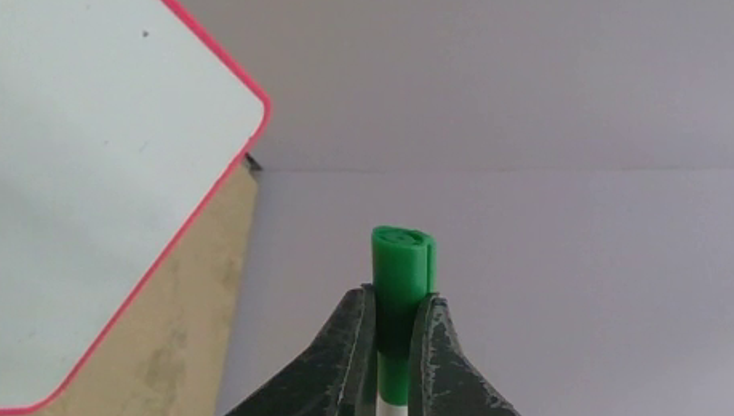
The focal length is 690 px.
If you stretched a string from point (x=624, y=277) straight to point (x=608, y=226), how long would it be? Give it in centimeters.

About 7.4 cm.

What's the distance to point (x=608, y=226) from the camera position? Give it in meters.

About 0.899 m.

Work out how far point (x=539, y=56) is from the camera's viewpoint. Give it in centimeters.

About 70.9 cm.

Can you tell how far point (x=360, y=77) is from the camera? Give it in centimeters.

About 78.9 cm.

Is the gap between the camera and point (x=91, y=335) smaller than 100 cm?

Yes.

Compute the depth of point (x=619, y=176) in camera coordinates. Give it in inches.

About 36.5 in.

